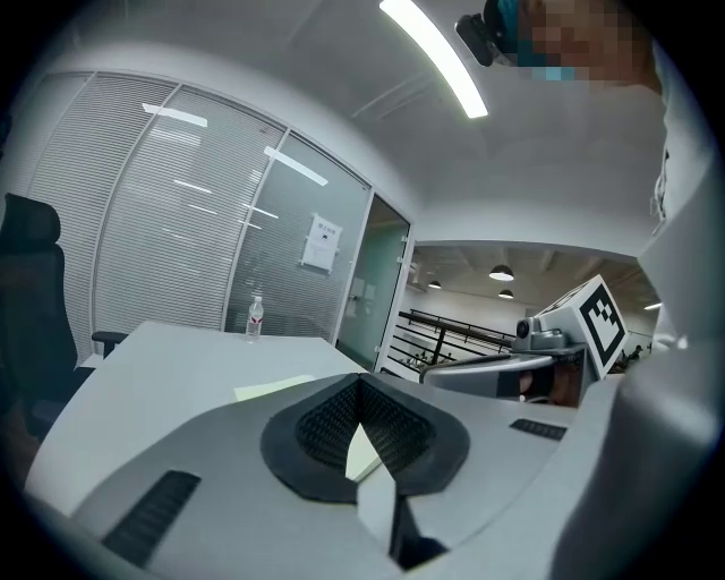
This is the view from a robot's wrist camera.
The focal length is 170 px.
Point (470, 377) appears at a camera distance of 96 mm.
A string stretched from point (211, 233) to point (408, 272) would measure 2336 mm.
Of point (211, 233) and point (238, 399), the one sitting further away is point (211, 233).
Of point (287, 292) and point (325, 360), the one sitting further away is point (287, 292).
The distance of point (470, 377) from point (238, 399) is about 438 mm.
